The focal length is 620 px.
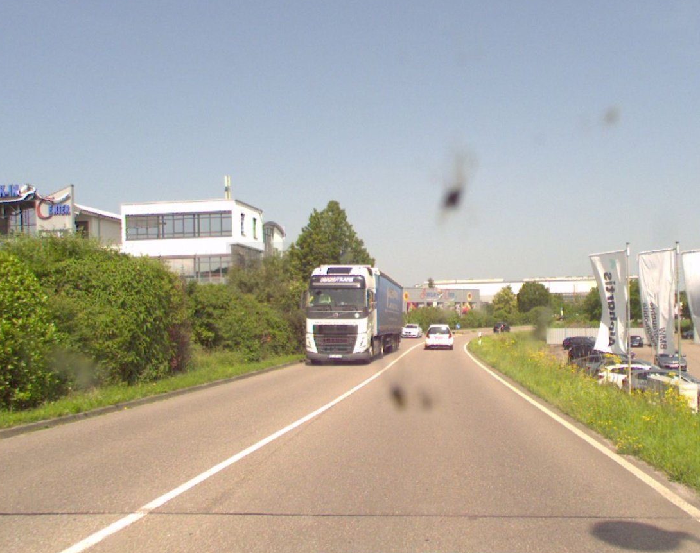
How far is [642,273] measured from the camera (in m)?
21.1

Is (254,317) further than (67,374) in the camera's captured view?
Yes

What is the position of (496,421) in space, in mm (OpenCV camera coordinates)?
(2317, 2243, 9424)

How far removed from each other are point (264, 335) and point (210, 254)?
1540 inches

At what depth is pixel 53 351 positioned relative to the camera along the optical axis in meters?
12.2

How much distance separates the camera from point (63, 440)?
936 centimetres

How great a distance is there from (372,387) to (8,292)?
775 cm

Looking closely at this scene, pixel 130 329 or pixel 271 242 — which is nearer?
pixel 130 329

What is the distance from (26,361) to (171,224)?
54.5 m

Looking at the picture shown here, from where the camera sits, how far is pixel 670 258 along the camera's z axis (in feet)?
66.4

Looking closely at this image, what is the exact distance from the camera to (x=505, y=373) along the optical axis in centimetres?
1827

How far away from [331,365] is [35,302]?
46.3 ft

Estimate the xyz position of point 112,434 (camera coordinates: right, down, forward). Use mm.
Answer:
(-3628, 2453, 9988)

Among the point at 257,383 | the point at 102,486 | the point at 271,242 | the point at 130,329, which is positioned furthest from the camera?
the point at 271,242

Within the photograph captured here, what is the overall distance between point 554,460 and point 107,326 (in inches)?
417

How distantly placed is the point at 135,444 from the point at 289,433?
6.63 feet

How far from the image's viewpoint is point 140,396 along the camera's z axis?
528 inches

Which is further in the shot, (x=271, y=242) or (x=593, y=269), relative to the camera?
(x=271, y=242)

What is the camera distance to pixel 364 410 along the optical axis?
11050 millimetres

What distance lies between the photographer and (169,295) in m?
16.9

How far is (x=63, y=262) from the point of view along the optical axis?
15327 millimetres

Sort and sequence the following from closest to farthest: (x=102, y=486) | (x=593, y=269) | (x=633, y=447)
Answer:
(x=102, y=486), (x=633, y=447), (x=593, y=269)

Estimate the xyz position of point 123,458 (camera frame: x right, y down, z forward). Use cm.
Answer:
(-268, 219, 772)
